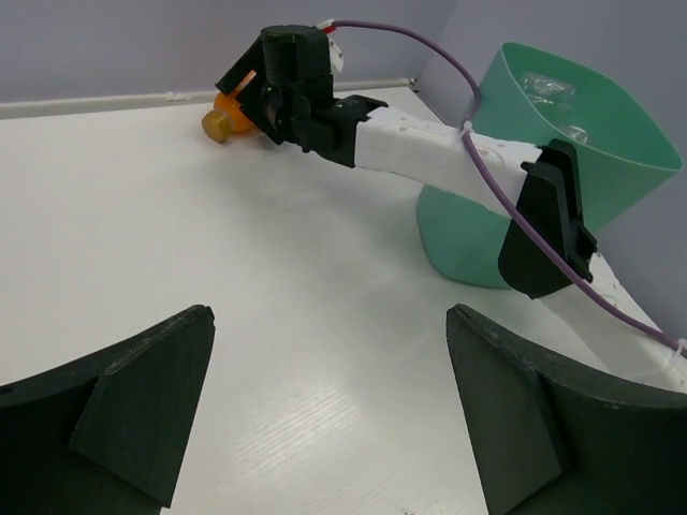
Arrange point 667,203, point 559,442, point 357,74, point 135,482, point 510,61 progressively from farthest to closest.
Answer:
point 357,74 > point 667,203 > point 510,61 > point 135,482 > point 559,442

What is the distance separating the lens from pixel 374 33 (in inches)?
31.27

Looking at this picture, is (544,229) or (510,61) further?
(510,61)

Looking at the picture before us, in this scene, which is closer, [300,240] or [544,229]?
[544,229]

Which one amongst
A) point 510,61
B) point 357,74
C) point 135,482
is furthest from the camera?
point 357,74

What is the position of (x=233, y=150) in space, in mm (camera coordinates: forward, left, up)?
(616, 166, 166)

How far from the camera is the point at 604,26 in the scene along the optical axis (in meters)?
0.66

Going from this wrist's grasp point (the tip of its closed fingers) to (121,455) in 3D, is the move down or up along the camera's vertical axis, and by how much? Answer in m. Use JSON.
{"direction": "down", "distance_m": 0.025}

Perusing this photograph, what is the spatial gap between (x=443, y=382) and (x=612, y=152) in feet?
1.19

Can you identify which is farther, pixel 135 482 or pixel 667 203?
pixel 667 203

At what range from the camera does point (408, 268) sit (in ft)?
1.94

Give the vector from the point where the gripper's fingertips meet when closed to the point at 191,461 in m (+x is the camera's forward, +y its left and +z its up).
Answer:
(0.217, 0.130, -0.158)

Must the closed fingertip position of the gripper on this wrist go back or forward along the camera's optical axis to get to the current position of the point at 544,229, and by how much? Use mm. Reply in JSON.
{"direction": "forward", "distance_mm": 212}

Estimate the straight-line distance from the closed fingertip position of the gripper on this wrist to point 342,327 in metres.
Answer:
0.35

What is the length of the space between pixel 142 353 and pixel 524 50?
555mm

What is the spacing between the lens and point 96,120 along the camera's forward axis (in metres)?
0.56

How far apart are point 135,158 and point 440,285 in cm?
44.6

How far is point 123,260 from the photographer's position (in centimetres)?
45.7

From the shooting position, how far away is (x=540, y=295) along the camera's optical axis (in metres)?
0.40

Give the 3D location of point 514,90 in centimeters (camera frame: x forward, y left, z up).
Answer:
(40.5, -16.3, 16.8)

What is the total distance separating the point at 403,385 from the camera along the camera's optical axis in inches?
18.89

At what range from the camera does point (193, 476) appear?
36.0cm

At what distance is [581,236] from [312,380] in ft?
0.99

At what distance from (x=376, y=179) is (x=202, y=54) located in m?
0.33

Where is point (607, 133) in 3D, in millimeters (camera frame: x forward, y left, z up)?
(534, -335, 167)

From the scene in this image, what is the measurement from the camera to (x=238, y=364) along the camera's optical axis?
431 mm

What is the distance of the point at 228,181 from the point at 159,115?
15.7 cm
